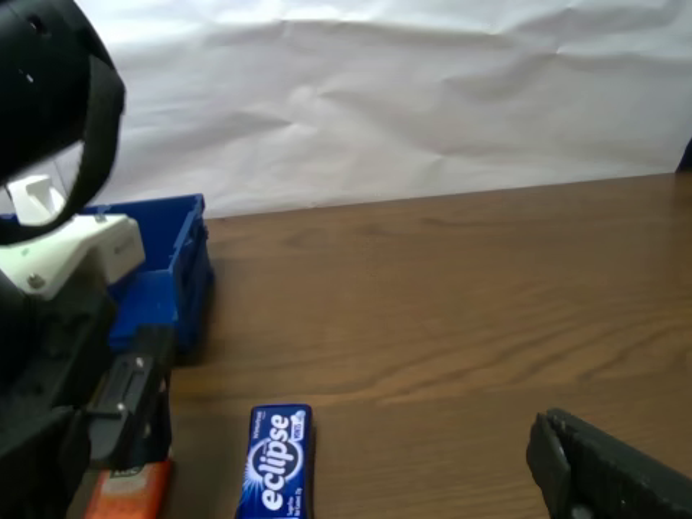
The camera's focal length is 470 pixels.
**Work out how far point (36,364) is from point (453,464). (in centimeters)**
approx 22.8 centimeters

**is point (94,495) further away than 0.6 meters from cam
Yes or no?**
no

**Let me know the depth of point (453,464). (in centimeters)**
Roughly 28.3 centimeters.

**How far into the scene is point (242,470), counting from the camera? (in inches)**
Close to 11.1 inches.

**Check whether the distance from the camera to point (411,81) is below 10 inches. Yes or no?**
no

